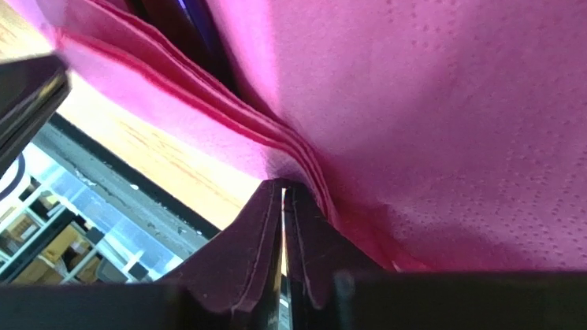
If the frame stays fixed, which way must the picture move to put the napkin seen at x=521, y=64 in the centre, left or right? left
With sorted(objs, key=lambda o: -o.x), would the napkin seen at x=521, y=64 appear before or after a detection at the image's centre column? before
